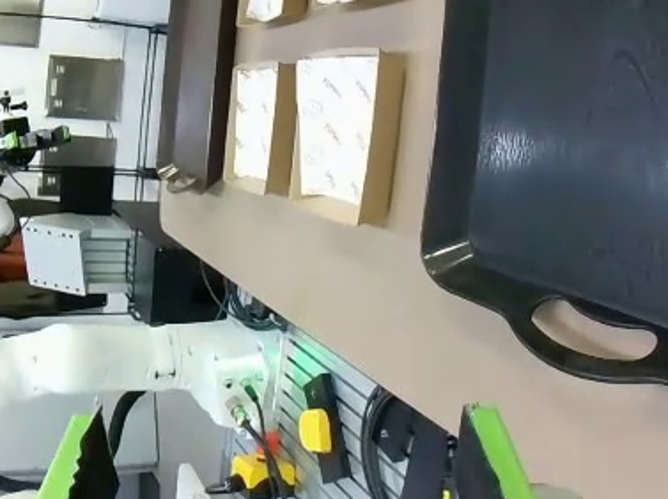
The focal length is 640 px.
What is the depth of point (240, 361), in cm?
103.2
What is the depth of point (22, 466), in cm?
411.3
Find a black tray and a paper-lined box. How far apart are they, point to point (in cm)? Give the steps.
Black tray: pixel (635, 147), depth ≈ 30.0 cm
Paper-lined box: pixel (261, 112), depth ≈ 70.6 cm
Offset in the image plane ≈ 22.4 cm
Depth offset = 70.6 − 30.0 = 40.6 cm
Total distance = √(offset in the image plane² + depth offset²) = √(22.4² + 40.6²) = 46.4 cm
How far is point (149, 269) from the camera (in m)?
1.806
